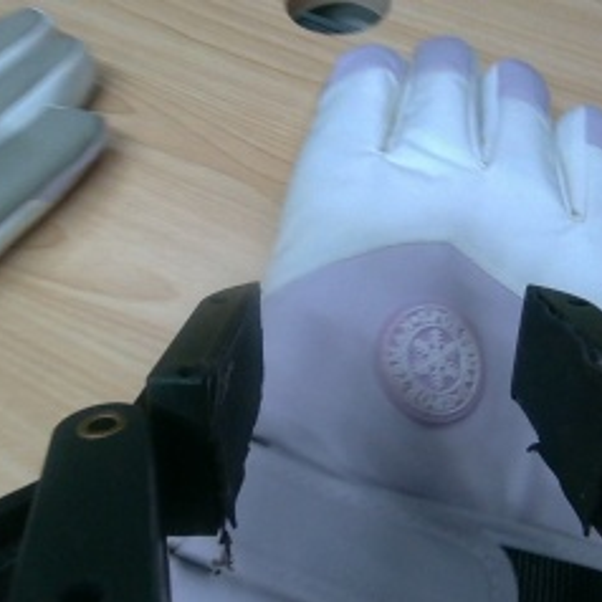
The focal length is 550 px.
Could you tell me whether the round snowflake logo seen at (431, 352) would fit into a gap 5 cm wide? yes
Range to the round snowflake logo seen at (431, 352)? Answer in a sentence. The z-distance from the camera to the round snowflake logo seen at (431, 352) is 13.2 cm.
